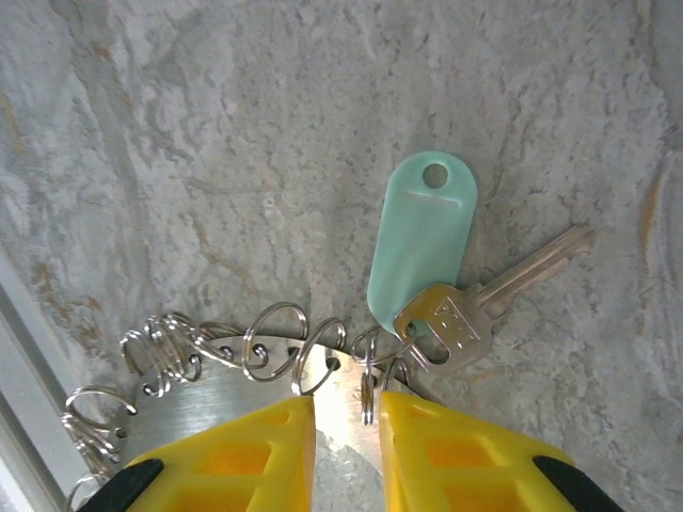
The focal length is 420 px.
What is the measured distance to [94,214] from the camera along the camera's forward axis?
0.433 feet

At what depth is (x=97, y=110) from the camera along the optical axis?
0.12m

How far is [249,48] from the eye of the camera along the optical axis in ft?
0.36

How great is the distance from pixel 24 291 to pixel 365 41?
0.468 ft

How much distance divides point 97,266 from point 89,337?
0.089ft

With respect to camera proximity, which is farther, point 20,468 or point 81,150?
point 20,468

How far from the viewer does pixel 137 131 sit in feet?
0.40

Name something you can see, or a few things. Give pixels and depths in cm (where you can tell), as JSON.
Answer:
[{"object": "keyring", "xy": [208, 389]}, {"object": "keys", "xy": [466, 322], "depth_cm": 10.8}]

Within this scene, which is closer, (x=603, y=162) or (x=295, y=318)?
(x=603, y=162)

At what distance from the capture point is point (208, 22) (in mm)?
110

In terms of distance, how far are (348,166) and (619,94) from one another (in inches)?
2.51

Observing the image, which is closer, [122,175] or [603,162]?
[603,162]

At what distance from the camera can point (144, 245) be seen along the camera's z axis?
13.0 centimetres

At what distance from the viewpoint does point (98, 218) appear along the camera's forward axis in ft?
0.43

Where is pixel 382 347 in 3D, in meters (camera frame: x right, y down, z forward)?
(0.011, 0.026, 0.118)

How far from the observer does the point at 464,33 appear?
9.6 cm

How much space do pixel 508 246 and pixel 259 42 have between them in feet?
0.27

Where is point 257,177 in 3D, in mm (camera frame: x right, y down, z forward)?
(-24, -22, 116)
